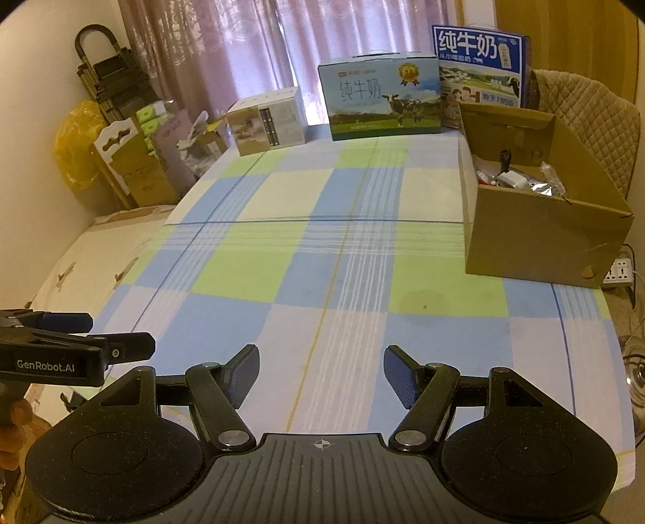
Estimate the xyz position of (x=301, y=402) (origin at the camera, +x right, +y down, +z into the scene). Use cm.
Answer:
(-2.1, 12.4, 28.4)

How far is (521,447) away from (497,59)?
719 millimetres

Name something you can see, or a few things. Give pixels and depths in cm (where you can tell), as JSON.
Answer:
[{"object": "checked tablecloth", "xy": [323, 250], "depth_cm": 43.8}, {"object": "open cardboard box", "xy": [540, 238], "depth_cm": 27.4}, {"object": "white plug", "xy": [509, 177], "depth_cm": 37.6}, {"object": "power strip", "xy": [621, 272]}, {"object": "silver foil bag", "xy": [542, 186], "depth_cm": 37.6}, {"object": "folded ladder", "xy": [109, 69], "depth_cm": 116.2}]

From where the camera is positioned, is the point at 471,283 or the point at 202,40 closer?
the point at 471,283

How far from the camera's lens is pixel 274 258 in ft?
1.465

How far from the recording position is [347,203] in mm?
507

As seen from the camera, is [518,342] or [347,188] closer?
[518,342]

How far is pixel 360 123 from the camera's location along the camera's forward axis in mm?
648

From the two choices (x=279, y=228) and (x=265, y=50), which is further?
(x=265, y=50)

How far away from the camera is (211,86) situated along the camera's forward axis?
4.775 ft

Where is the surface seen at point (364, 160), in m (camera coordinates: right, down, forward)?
(0.087, -0.249, 0.598)

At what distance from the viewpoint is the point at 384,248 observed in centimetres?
41.5

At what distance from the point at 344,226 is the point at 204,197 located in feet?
1.177

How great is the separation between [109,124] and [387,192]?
67.00 inches

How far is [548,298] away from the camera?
0.299 metres

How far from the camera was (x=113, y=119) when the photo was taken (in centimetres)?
127.3

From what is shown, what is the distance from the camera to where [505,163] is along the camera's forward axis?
1.436ft

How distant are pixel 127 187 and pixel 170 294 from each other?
3.844ft
